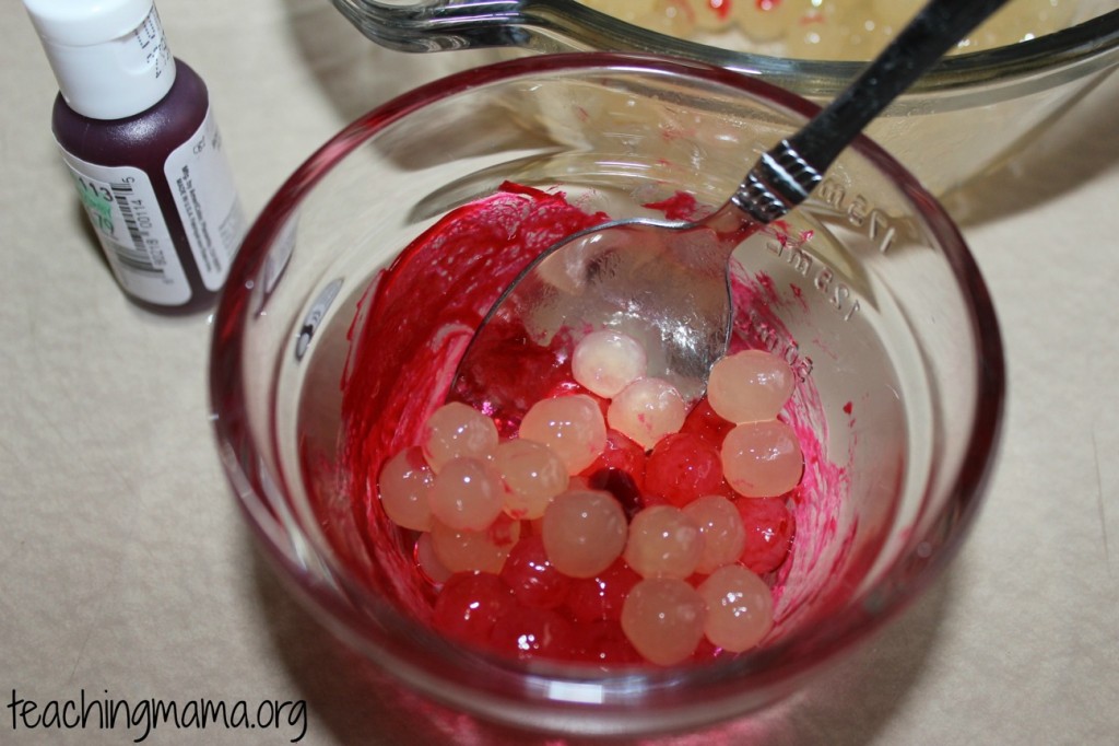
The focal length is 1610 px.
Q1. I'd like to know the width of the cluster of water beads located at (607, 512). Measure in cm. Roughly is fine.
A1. 6

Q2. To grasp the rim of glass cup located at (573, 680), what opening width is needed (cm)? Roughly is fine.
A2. 9

